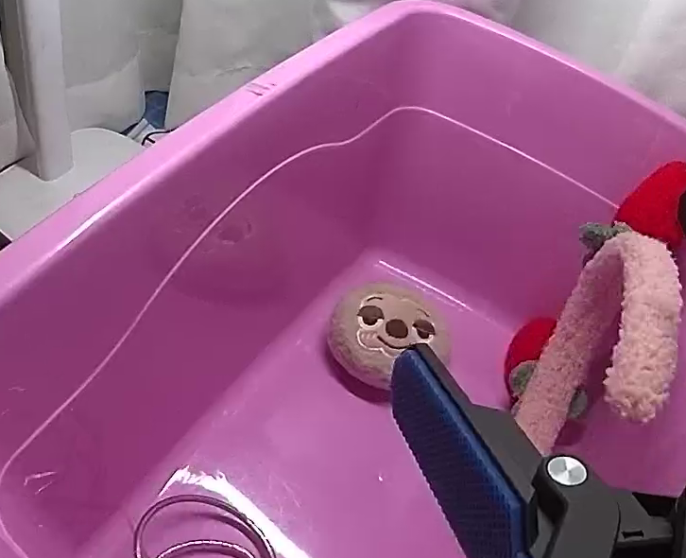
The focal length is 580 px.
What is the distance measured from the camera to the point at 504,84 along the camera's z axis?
1.062ft

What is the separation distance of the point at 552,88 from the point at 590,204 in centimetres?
7.4

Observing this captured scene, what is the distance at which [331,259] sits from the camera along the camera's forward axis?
368 millimetres

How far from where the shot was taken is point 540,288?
381mm

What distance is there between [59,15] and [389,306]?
0.275m

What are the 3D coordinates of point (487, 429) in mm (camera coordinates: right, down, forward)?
(25, 25, 93)

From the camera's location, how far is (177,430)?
11.12 inches

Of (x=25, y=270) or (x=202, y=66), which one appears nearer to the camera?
(x=25, y=270)

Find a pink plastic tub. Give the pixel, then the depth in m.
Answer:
(83, 238), 0.150 m

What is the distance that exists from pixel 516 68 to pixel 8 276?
0.954 ft

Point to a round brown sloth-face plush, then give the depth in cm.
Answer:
[385, 331], 33.3 cm

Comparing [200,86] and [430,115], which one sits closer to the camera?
[430,115]

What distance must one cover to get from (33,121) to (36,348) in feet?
0.873

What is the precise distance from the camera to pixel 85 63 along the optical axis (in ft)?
1.247

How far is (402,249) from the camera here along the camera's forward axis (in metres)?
0.413

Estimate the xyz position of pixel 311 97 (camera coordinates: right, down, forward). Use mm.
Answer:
(-12, -77, 241)

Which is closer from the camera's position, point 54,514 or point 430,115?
point 54,514

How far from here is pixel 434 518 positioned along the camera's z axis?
0.310 meters

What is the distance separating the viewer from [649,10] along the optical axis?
0.285m
